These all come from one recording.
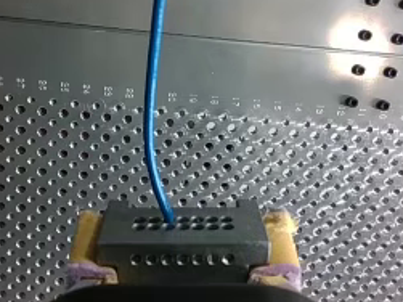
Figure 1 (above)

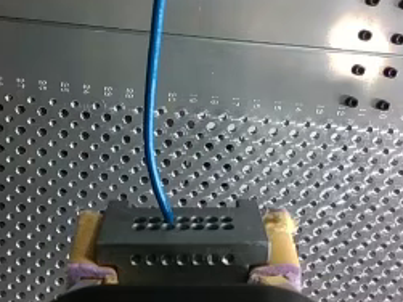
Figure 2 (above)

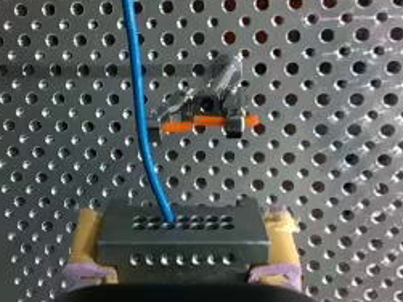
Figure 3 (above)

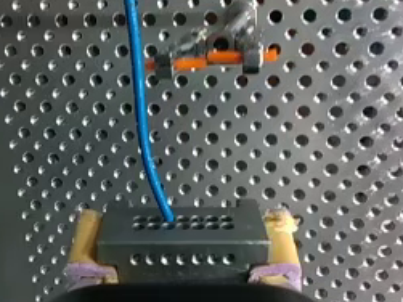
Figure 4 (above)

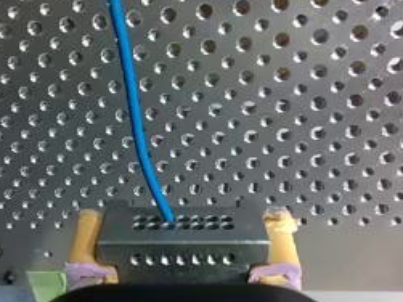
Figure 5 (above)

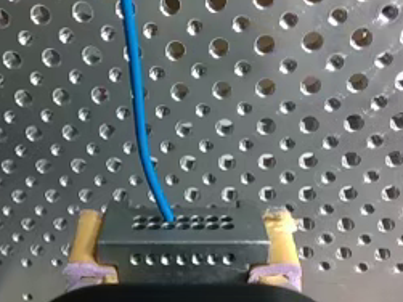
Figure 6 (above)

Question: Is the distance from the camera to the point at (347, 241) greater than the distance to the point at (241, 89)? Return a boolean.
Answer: true

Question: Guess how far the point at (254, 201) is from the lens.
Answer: ~0.259 m

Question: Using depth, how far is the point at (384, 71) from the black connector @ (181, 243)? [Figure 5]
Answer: ~0.208 m

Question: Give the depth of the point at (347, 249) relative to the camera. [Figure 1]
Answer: ~0.521 m

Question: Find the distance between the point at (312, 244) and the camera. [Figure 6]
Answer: ~0.269 m

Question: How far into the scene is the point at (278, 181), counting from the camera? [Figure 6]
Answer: ~0.250 m

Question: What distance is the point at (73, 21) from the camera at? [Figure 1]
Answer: ~0.437 m

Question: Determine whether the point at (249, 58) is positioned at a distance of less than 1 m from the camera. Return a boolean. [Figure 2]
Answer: true

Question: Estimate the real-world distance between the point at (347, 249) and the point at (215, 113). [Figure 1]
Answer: ~0.206 m

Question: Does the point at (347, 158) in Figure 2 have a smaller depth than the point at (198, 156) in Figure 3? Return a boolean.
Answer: false

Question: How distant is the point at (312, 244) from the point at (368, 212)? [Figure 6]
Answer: ~0.035 m

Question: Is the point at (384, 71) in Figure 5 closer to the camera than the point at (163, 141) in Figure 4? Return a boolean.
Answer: true

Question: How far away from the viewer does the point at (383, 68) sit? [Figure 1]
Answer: ~0.466 m

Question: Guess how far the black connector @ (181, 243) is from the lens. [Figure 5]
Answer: ~0.104 m

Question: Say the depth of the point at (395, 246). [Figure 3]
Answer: ~0.335 m

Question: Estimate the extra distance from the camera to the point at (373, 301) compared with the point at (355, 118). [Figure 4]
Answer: ~0.048 m

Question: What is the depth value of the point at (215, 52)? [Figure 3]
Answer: ~0.304 m

